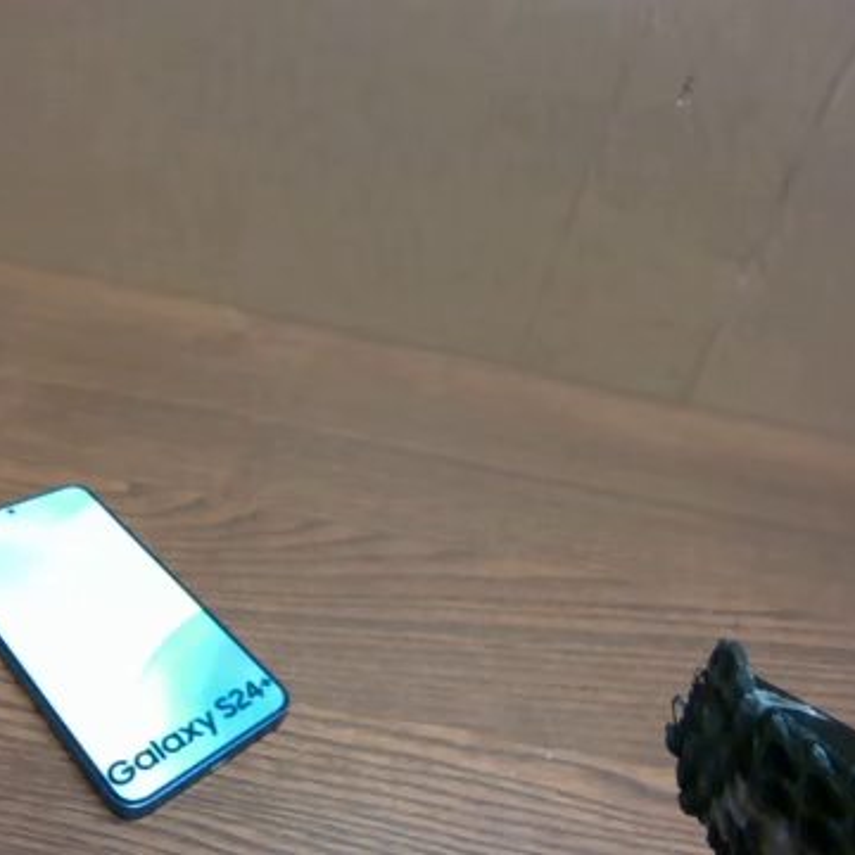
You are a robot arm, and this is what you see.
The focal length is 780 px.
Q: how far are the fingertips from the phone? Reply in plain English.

About 8 inches straight-line.

